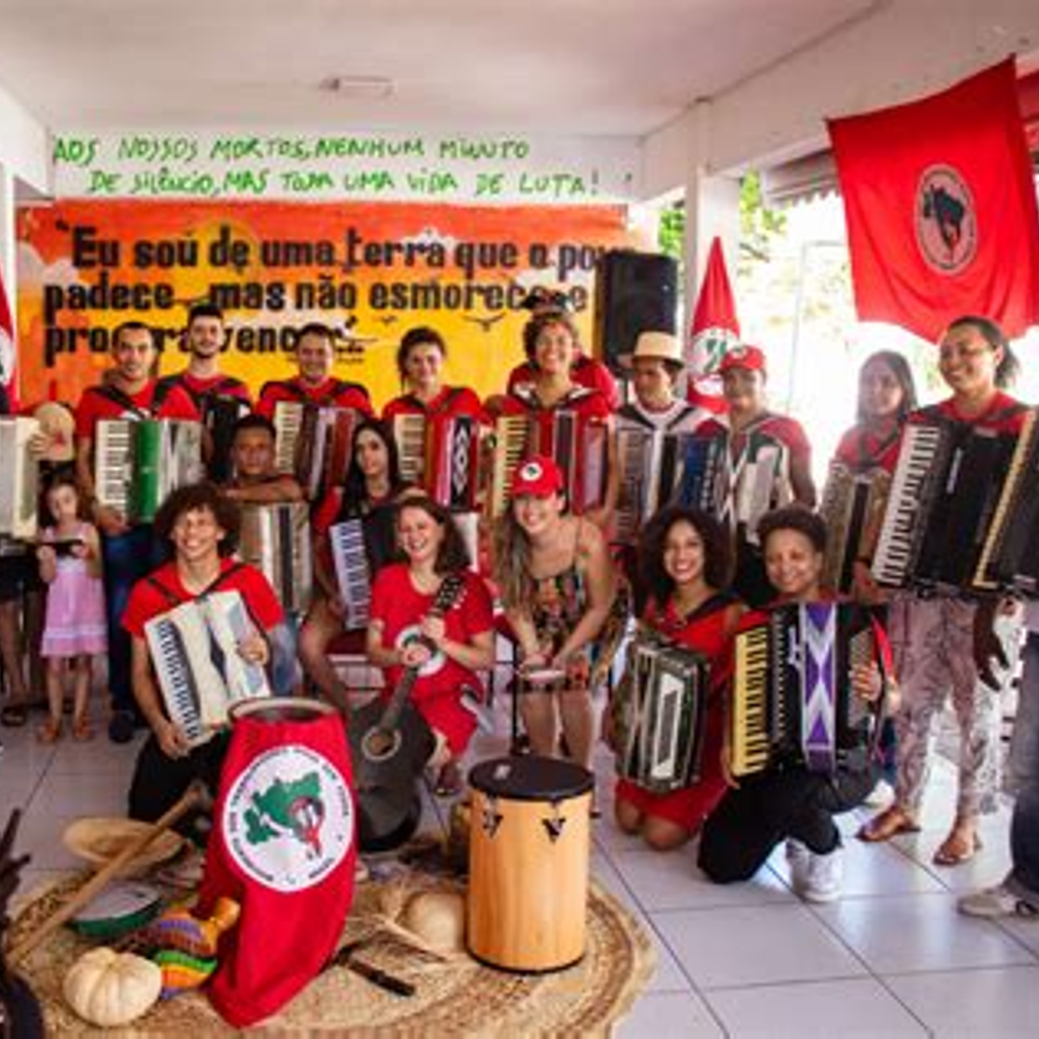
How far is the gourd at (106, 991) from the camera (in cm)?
264.6
